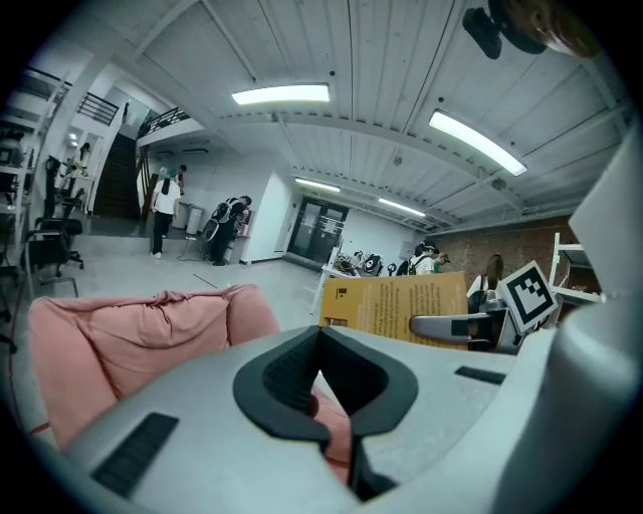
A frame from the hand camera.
Q: How far is the book @ <397, 302> from the spot at pixel <294, 311>?
A: 2.18 meters
Q: Give the depth of the spot at pixel <303, 319> relative to the camera.
A: 2.03 meters
Q: How far is the book @ <397, 302> from where the picture was taken?
A: 0.21 meters
Q: Give me the range from the camera to the spot at pixel <330, 203>.
A: 4.72 meters
Q: What distance separates the spot at pixel <260, 193> from the spot at pixel <303, 319>?
A: 2.84 meters
Q: Compute the depth of the spot at pixel <198, 237> in camera coordinates.
A: 3.05 meters
Q: Would the spot at pixel <294, 311> be farther from the viewpoint than the spot at pixel <260, 193>? Reply YES or NO.
A: NO
